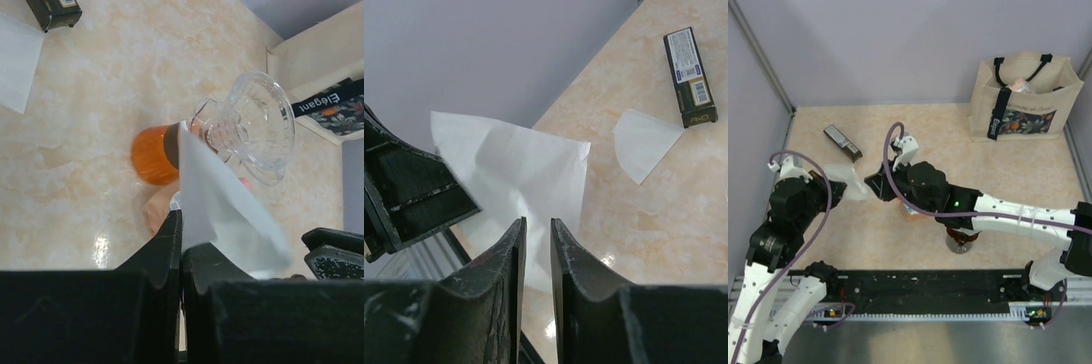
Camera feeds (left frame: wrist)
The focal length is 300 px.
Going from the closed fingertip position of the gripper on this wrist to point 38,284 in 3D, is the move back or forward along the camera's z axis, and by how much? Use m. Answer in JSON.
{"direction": "back", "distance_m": 0.116}

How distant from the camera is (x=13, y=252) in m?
0.331

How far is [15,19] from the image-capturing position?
0.360 metres

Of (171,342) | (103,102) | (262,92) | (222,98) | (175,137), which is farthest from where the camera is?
(222,98)

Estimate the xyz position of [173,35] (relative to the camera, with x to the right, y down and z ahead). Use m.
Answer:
(-0.015, -0.259, 0.519)

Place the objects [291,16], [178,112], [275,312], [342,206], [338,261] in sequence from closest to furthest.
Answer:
[275,312] → [338,261] → [178,112] → [291,16] → [342,206]

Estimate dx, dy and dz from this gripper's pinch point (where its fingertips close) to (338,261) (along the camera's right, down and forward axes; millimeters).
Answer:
(81, 22, 4)

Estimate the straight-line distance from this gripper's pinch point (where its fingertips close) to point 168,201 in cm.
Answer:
26.7

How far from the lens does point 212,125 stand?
0.342 m

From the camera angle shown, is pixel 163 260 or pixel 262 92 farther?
pixel 262 92

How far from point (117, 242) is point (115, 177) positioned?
91 millimetres

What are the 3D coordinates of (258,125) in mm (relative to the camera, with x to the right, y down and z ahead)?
(86, -64, 337)

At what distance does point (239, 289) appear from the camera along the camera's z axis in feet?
0.107

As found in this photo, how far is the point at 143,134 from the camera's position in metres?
0.434

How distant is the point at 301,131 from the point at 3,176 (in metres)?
0.663

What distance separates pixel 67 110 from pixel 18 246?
0.592 feet

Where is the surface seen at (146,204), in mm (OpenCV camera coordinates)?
(-53, 33, 436)

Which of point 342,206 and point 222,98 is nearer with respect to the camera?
point 222,98

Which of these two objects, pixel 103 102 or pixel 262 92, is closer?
pixel 262 92

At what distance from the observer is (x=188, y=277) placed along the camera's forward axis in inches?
2.91

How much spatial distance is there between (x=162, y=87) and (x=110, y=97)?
9.9cm

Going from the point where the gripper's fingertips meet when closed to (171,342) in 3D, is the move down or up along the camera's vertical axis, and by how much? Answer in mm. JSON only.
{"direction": "down", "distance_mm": 17}

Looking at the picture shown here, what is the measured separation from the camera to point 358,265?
0.495 feet

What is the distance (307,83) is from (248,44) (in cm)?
16.0

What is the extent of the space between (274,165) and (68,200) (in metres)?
0.253

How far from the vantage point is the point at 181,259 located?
8.9cm

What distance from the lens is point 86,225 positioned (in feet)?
1.262
